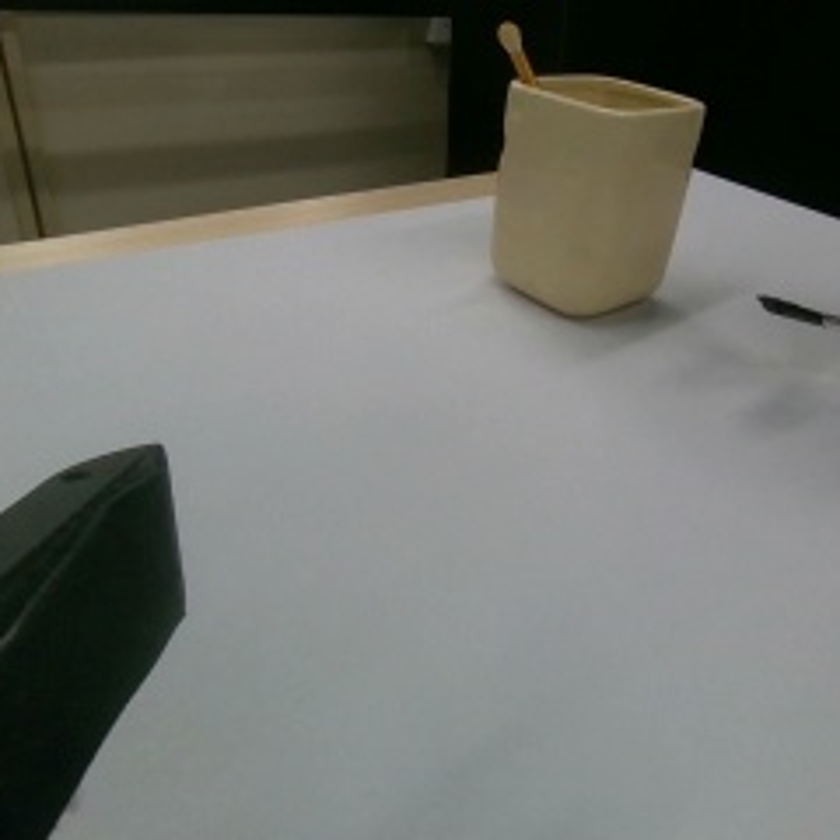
the cup seen at [603, 131] breadth: 3.9 inches.
measured depth of the cup seen at [603, 131]: 14.0 inches.
